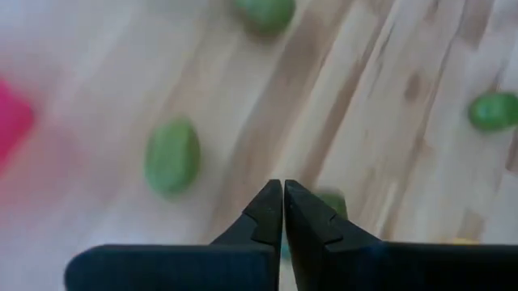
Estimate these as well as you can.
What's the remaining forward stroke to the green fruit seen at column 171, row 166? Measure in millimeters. Approx. 75 millimeters.
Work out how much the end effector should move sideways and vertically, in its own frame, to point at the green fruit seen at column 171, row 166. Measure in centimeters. Left 7.4 centimeters and down 2.2 centimeters.
